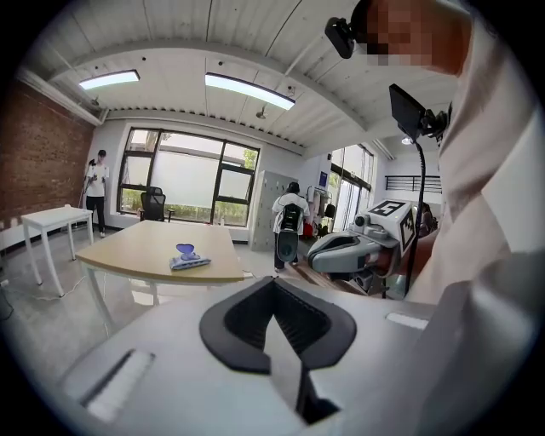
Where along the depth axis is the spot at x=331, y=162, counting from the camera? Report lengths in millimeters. 4782 mm
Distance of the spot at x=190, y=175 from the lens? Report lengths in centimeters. 307.5 cm
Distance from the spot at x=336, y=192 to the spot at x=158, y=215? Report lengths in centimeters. 630.5 cm
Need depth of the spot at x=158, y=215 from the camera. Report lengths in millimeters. 2330 mm
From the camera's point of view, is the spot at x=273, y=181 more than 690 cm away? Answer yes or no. No
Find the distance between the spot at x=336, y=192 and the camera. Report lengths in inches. 210.2 in
